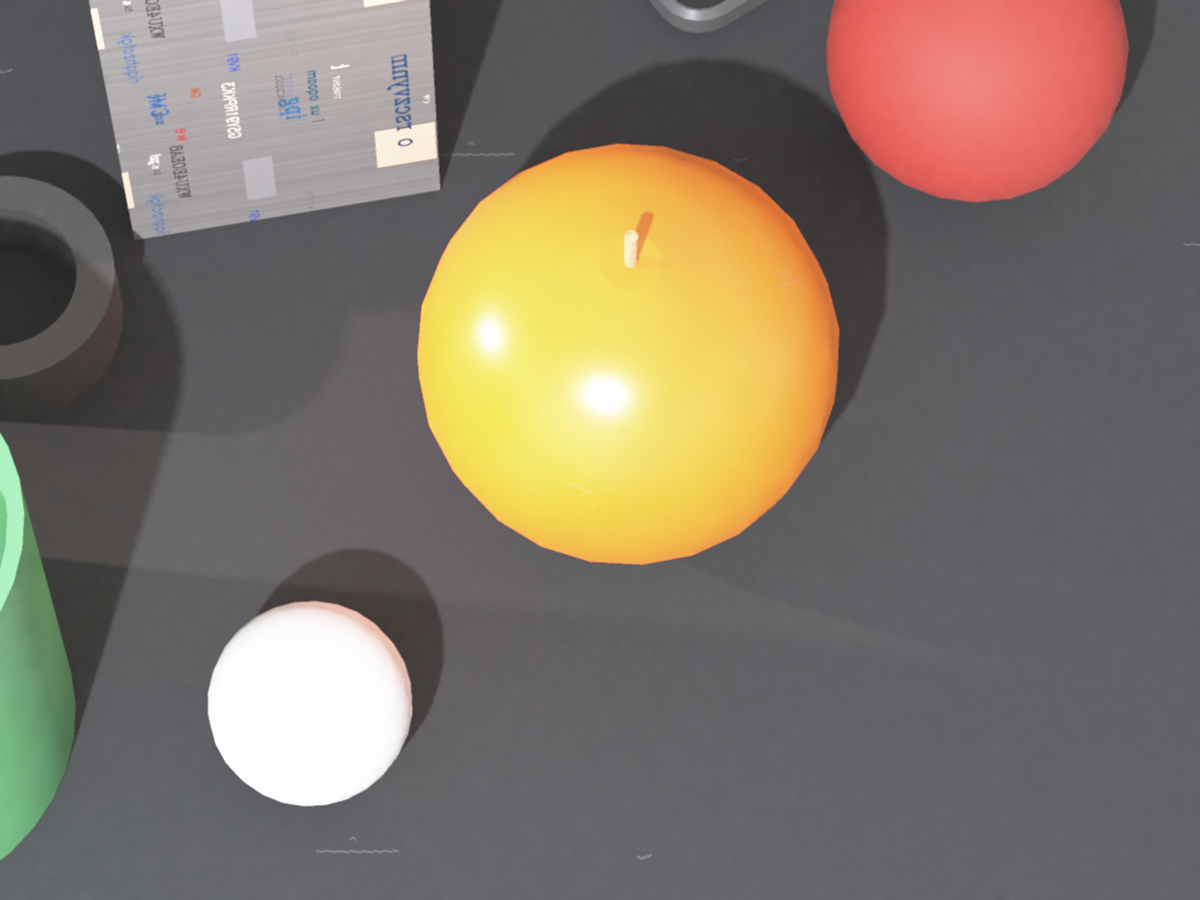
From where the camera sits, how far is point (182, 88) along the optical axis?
2.844 feet

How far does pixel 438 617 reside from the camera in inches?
34.69

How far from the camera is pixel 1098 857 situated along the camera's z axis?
0.859 metres

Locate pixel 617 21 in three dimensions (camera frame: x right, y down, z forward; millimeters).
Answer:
(4, -93, 943)

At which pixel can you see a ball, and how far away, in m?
(310, 703), 0.831 m

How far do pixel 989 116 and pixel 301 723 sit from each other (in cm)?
18.7

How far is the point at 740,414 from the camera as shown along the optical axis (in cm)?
83.1

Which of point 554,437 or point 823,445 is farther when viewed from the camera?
point 823,445

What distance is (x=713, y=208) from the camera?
0.840 m

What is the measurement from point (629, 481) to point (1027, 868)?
0.371 feet

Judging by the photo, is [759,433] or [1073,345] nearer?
[759,433]

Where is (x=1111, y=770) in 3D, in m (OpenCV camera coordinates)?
(0.102, 0.064, 0.867)

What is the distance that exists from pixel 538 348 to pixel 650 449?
1.13 inches

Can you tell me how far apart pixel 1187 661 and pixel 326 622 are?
0.176 metres

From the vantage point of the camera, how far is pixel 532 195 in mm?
844

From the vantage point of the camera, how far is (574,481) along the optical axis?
0.833m

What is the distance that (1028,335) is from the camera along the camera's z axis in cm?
91.0
